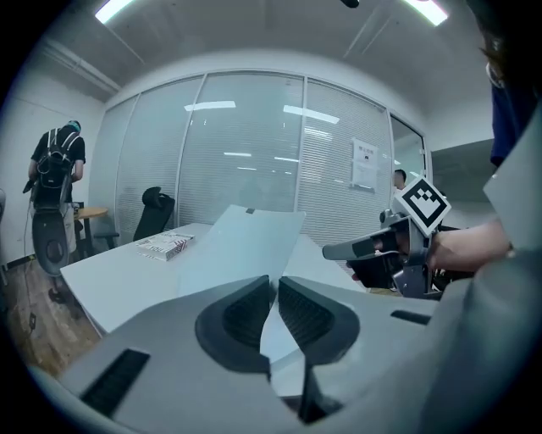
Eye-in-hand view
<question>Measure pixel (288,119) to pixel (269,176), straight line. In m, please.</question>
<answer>The distance is about 0.571 m.</answer>
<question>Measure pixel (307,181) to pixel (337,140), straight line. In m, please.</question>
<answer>The distance is about 0.522 m.</answer>
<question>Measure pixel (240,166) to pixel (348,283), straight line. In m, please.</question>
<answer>The distance is about 1.051 m.</answer>
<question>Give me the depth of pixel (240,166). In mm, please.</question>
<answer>1012 mm from the camera.</answer>
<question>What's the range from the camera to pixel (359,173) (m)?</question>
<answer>Roughly 1.074 m from the viewpoint.</answer>
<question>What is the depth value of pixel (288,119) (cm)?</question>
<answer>About 98.9 cm from the camera.</answer>
